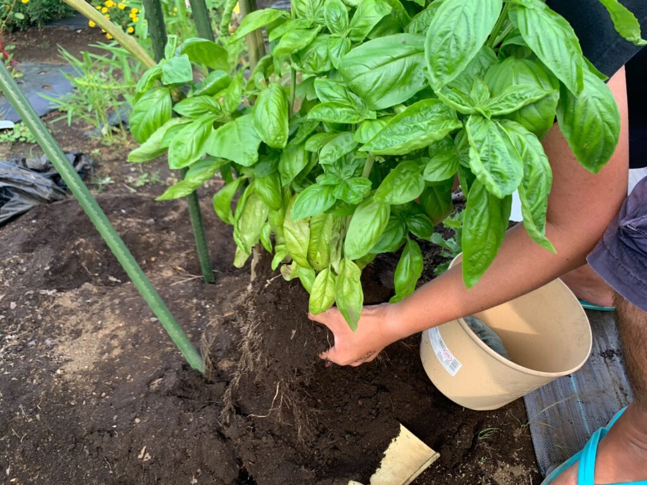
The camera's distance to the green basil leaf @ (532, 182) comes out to 511 millimeters.
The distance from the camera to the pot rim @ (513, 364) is 746 millimeters.
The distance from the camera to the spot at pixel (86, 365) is 927 millimeters.
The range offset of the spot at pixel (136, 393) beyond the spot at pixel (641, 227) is 246 millimeters.
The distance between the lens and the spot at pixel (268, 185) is 648 millimeters.
